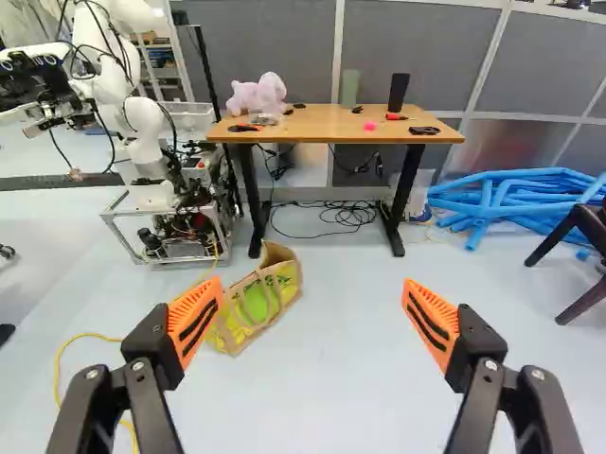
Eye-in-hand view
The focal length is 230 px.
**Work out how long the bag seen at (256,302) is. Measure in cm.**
49.8cm

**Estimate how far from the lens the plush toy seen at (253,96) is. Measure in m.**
1.085m

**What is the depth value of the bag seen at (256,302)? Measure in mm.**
955mm

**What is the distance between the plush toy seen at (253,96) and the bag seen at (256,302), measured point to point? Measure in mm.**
963mm

